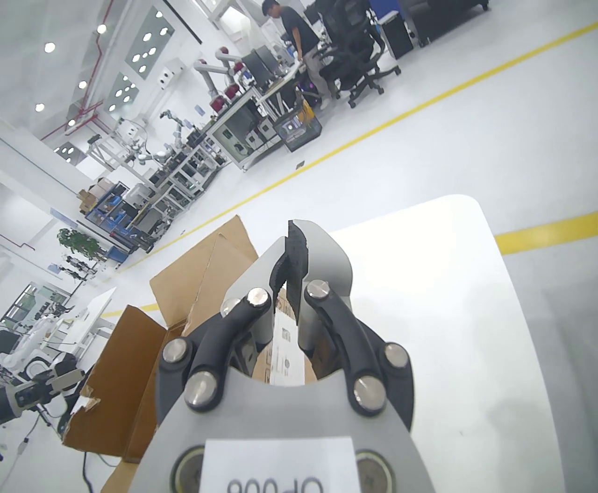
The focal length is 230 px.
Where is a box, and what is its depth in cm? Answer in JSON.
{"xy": [117, 423], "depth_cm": 33.6}
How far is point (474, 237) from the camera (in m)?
0.349
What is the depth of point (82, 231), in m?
4.376
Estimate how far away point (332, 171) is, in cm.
204.2
